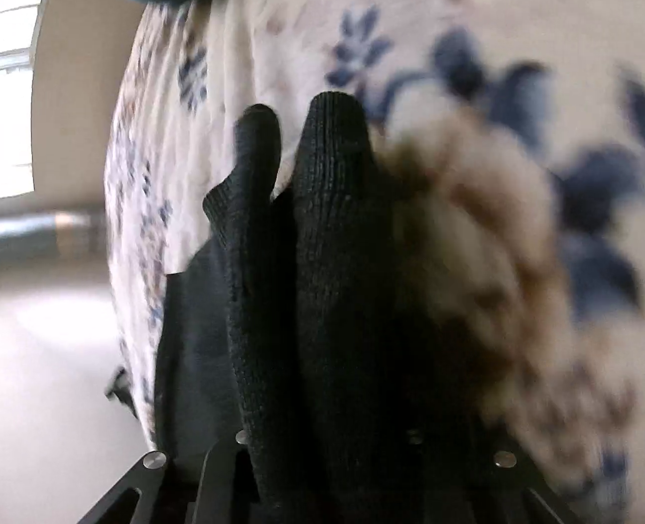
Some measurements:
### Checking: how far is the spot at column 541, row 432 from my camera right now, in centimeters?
6.2

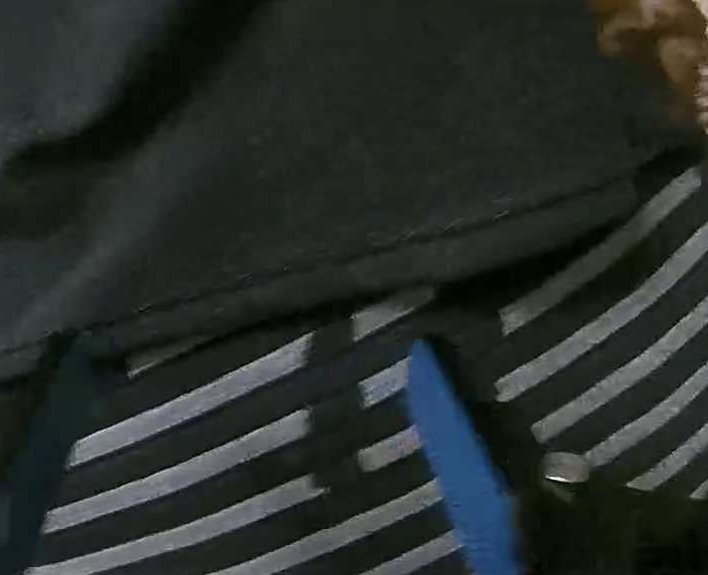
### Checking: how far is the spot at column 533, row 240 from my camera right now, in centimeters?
13.7

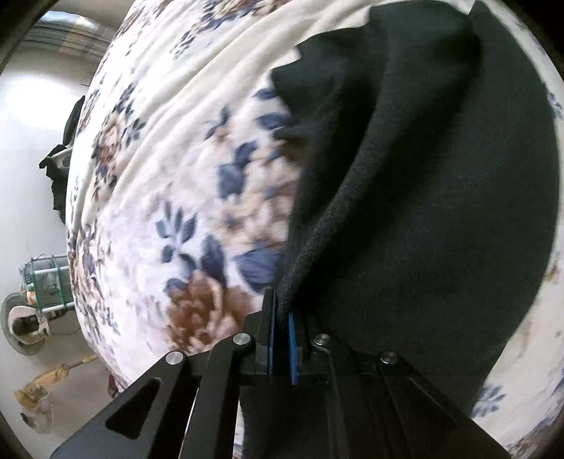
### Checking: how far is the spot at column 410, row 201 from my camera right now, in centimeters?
10.4

